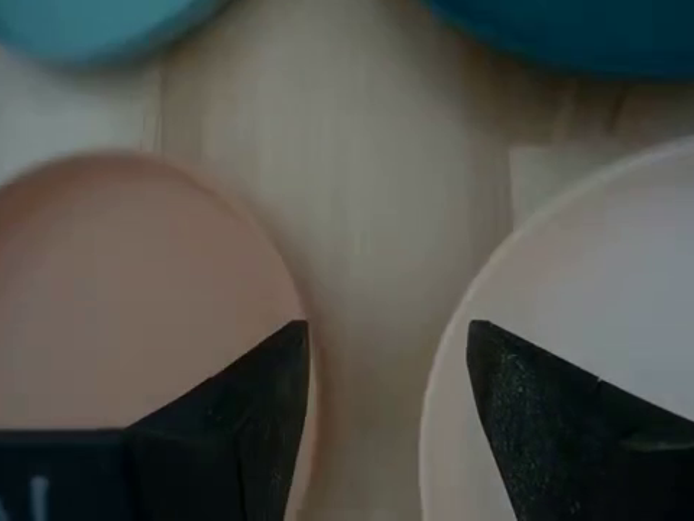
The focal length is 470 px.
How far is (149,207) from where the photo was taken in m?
0.190

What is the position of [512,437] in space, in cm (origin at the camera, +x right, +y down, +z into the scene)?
(3.0, 3.2, 8.3)

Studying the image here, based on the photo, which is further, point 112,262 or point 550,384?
point 112,262

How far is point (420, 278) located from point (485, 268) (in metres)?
0.023

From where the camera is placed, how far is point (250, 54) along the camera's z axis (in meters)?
0.192

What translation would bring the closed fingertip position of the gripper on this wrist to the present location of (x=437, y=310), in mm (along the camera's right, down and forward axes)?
(19, -3, 50)

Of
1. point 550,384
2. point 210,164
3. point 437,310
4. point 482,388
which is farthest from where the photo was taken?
point 210,164

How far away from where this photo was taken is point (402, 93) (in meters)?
0.175

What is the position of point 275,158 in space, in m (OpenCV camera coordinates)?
(-0.028, -0.039, 0.182)

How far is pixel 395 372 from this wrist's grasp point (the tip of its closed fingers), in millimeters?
53

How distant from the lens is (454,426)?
0.151 metres

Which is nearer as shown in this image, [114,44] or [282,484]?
[282,484]

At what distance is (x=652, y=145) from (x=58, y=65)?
244 mm

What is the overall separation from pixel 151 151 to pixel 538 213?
0.501 ft

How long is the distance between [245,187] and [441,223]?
0.252 ft

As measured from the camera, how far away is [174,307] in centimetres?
18.0

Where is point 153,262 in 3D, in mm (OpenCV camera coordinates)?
(-76, 1, 186)

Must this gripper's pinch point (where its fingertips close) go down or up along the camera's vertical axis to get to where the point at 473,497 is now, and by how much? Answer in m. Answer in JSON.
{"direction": "down", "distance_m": 0.055}

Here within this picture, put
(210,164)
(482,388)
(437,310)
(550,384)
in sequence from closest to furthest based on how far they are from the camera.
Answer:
(550,384) < (482,388) < (437,310) < (210,164)

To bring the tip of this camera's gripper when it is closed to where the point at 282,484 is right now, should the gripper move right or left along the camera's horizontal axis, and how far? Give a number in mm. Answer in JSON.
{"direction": "left", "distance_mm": 23}

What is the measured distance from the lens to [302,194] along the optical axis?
6.96 inches

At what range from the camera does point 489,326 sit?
0.101 meters

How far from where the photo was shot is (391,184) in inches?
6.70

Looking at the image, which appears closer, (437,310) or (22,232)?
(437,310)

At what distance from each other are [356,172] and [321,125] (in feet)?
0.080

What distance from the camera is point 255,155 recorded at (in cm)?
18.4

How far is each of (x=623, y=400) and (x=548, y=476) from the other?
17 millimetres
